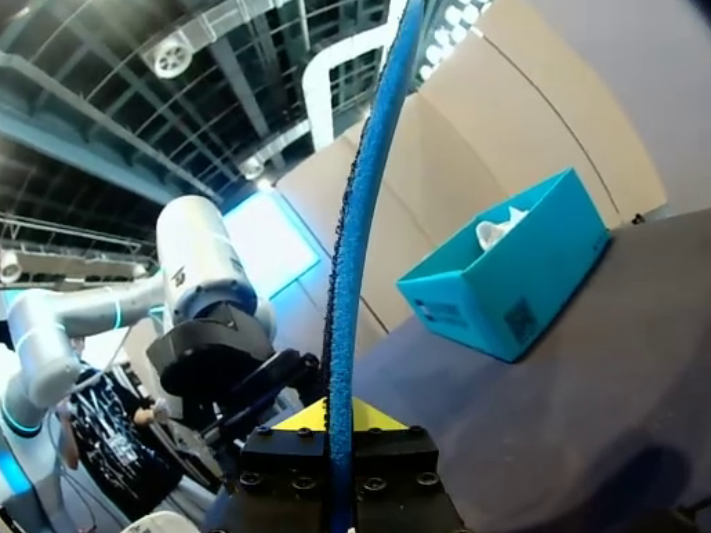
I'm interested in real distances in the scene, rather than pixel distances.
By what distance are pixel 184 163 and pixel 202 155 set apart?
1.246ft

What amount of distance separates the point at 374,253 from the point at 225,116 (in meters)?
4.20

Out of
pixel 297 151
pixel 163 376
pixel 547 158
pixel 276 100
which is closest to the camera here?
pixel 163 376

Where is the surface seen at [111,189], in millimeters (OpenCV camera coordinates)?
(-4032, -1412, 3469)

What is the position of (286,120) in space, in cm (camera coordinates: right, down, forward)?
(-130.4, -288.3, 509.0)

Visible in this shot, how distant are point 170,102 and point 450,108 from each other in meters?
3.92

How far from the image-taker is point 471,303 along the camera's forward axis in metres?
0.34

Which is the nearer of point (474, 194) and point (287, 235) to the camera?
point (287, 235)

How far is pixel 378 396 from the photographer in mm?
518

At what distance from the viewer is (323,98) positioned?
14.423 feet

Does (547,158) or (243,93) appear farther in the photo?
(243,93)

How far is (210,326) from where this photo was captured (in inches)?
7.24

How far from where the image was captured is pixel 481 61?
1.55m

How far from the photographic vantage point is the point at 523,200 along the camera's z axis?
20.29 inches

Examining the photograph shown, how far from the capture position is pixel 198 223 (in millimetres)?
300

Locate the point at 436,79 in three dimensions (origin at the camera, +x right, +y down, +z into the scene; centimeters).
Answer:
(65.6, -149.9, 190.6)

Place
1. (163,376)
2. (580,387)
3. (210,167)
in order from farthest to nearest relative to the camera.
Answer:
1. (210,167)
2. (580,387)
3. (163,376)

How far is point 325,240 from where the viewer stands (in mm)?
2059

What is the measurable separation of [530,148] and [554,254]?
6.349ft

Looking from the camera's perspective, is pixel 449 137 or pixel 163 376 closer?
pixel 163 376

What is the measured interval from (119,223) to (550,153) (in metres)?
6.51

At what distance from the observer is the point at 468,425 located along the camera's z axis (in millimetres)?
278

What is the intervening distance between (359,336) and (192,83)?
4278 millimetres
